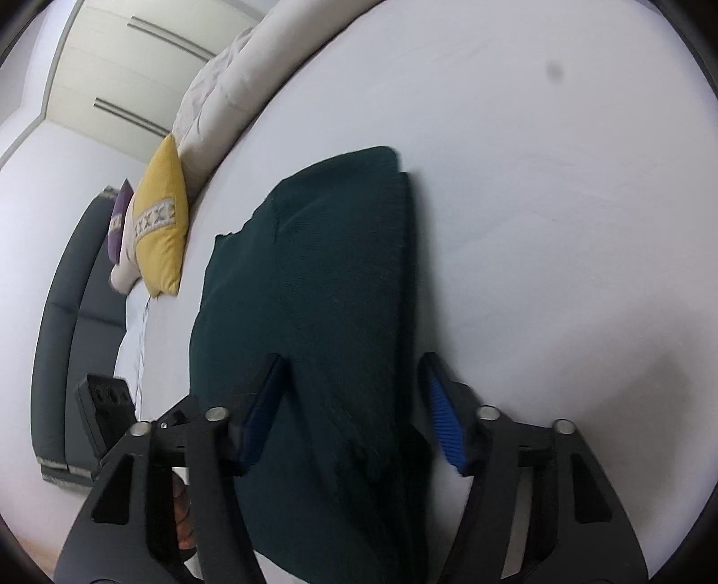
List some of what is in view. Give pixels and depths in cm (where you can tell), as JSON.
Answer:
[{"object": "yellow cushion", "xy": [162, 225], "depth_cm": 58.2}, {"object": "sheet", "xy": [561, 225]}, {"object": "garment", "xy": [323, 279]}, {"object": "dark grey headboard", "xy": [59, 337]}]

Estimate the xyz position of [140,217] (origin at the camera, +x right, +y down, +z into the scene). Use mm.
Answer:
(-624, -217, 603)

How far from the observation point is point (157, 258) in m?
0.606

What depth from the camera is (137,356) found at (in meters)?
0.946

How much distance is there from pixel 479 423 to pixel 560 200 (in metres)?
0.120

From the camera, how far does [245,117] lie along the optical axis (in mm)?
527

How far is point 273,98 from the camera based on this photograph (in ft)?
1.675

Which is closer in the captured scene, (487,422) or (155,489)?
(155,489)

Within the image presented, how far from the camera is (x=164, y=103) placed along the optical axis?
4.483 ft

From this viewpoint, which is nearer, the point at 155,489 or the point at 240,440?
the point at 155,489

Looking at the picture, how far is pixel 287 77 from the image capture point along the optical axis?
0.460m

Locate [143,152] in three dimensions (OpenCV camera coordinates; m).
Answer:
(-1.853, -1.221, 1.654)

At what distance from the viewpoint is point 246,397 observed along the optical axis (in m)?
0.083

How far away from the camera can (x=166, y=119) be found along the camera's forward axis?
4.887 feet

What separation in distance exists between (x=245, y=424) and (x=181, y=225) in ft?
2.298

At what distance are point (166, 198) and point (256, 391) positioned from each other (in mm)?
723
